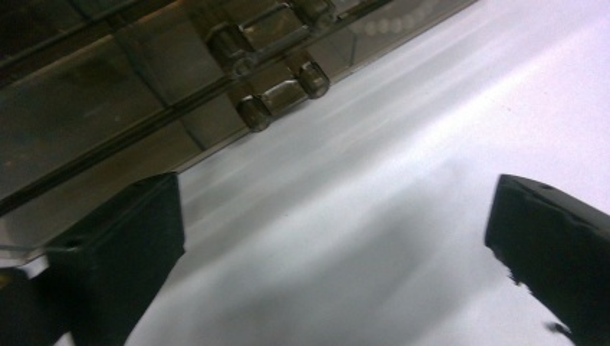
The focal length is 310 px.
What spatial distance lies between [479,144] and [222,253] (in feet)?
0.361

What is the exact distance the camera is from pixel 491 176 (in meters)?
0.122

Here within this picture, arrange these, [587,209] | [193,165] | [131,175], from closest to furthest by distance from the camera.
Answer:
[587,209] → [131,175] → [193,165]

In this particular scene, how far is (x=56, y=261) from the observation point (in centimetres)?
5.8

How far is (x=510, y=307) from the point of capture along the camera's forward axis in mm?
108

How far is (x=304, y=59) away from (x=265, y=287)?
8.2cm

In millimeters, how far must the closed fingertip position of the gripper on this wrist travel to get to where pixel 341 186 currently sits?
10

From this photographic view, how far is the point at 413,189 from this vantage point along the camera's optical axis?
0.121 metres

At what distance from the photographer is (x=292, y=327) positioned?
0.108m

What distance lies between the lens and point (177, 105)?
9.3cm

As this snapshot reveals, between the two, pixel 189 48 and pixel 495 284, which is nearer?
pixel 189 48

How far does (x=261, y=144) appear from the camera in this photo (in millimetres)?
128

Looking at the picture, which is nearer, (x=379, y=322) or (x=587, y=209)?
(x=587, y=209)

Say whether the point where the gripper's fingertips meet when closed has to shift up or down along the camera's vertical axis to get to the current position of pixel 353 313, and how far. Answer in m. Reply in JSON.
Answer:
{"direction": "down", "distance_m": 0.041}

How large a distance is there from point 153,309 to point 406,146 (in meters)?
0.113

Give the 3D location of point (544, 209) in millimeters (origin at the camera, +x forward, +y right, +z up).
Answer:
(67, 51, -8)

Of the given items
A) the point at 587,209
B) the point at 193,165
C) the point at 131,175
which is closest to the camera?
the point at 587,209

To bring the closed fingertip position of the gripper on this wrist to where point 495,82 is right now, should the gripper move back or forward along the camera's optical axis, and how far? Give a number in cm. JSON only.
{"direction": "forward", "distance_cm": 2.1}

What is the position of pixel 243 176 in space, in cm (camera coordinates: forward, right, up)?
(12.4, -2.4, -0.1)

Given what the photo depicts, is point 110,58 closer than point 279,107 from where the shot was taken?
Yes

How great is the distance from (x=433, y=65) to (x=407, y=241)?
3.09 inches

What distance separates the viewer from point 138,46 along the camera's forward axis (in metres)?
0.070

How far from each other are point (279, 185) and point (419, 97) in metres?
0.070

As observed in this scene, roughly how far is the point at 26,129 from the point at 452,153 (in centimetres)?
13.5

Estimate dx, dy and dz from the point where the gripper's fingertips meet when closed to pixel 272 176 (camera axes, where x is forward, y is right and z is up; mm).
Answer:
(11, -22, 6)

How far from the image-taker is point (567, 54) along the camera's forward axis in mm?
138

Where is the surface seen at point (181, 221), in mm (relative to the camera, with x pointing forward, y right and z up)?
(91, -36, -14)
